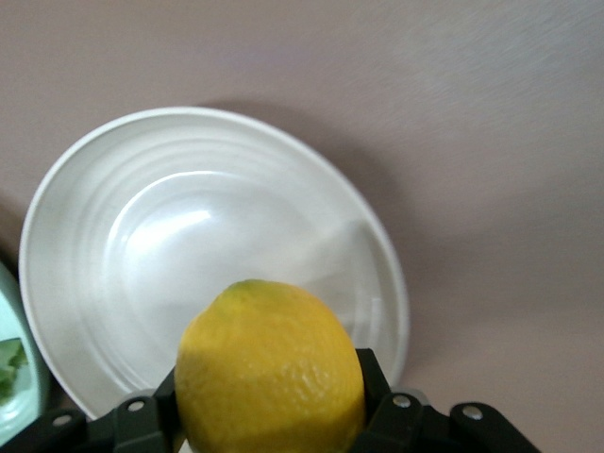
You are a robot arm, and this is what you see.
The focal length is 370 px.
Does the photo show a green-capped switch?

no

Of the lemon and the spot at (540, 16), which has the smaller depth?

the lemon

